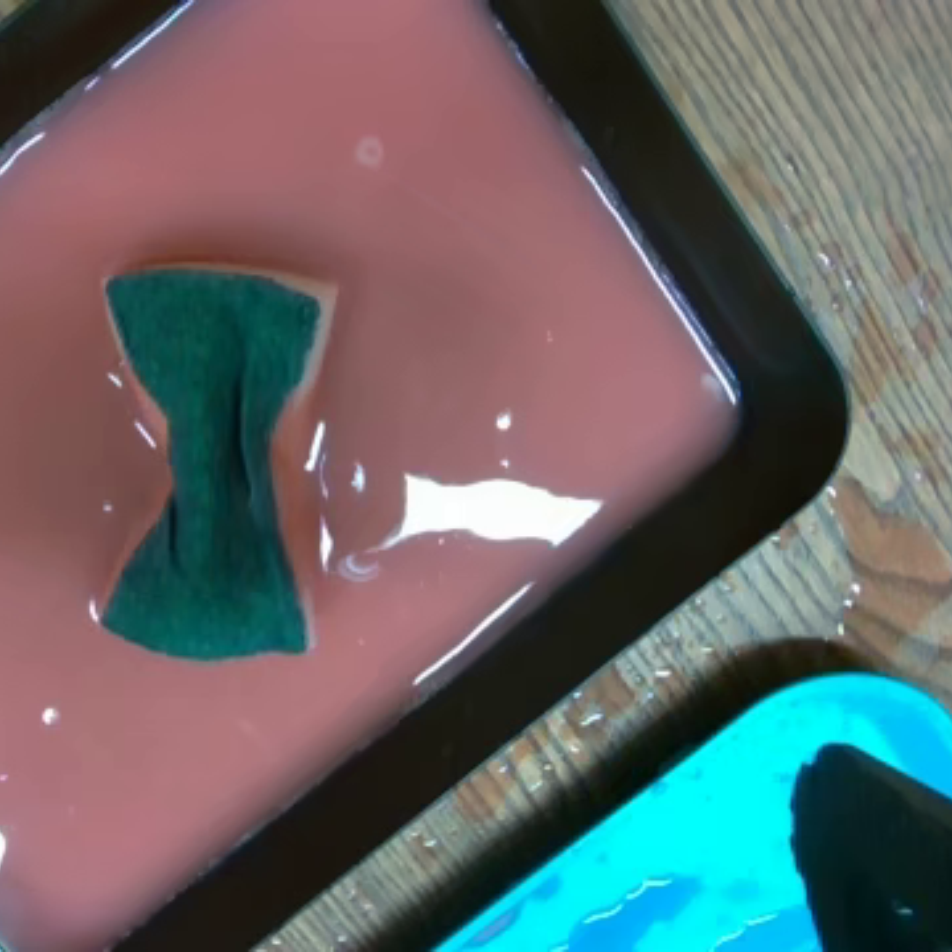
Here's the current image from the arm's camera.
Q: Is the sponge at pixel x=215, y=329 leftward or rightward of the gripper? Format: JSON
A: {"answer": "left"}
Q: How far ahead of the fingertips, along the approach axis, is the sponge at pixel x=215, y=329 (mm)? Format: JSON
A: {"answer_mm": 110}
